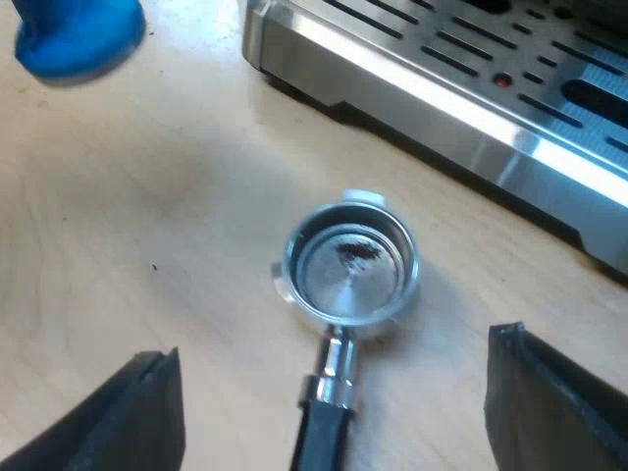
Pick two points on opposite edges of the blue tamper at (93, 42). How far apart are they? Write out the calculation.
Real size: about 4.8 cm
Opposite edges: (15, 42), (141, 42)
Apparent size = 141 - 15 = 126 px
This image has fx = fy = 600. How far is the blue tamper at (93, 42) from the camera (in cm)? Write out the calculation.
Depth = focal length * real size / apparent size = 600 * 4.8 / 126 = 22.9 cm
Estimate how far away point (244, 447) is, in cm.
28.1
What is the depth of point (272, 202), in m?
0.35
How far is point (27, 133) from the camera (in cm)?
38.6
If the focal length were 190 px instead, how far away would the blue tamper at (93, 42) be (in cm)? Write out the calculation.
Depth = focal length * real size / apparent size = 190 * 4.8 / 126 = 7.2 cm
